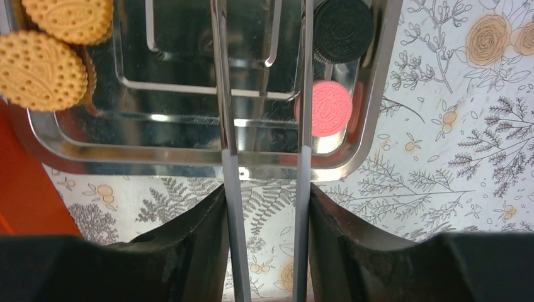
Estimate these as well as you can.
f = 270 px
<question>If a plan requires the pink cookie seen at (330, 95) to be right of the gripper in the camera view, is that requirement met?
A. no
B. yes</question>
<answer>B</answer>
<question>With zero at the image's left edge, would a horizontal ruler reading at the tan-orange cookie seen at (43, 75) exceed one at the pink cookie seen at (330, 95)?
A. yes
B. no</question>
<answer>B</answer>
